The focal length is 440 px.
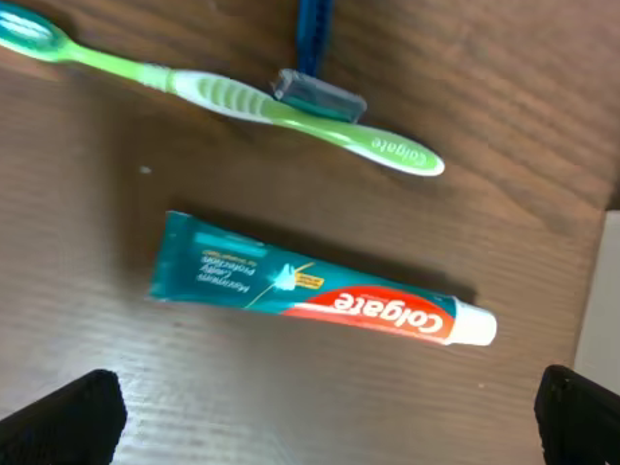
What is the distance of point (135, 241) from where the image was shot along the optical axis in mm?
171

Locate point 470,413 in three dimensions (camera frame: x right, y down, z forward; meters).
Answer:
(0.079, 0.089, 0.212)

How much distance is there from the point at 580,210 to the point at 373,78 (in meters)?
0.129

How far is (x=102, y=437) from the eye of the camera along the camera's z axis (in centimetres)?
8.9

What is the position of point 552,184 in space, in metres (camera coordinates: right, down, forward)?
(0.122, -0.024, 0.217)

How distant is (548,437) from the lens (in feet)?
0.293

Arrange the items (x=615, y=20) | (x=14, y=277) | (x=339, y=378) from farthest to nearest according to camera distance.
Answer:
(x=615, y=20)
(x=339, y=378)
(x=14, y=277)

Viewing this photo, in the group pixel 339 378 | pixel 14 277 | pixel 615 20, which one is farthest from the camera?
pixel 615 20

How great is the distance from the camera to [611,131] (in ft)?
0.736

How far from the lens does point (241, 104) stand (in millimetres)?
166

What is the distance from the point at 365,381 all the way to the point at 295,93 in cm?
12.8

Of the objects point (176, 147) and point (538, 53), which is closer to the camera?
point (176, 147)

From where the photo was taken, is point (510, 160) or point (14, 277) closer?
point (14, 277)

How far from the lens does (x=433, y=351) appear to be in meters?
0.205

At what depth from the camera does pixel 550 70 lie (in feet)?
0.700

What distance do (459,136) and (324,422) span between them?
0.475 feet

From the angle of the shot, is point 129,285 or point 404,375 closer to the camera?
point 129,285

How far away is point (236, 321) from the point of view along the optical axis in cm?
18.2

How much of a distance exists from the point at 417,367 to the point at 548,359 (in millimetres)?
75

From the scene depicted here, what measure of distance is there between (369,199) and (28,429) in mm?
151

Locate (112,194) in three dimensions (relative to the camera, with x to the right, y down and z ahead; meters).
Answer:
(-0.075, -0.015, 0.168)

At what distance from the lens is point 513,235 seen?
0.698 ft

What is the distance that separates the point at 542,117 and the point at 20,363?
25.2cm
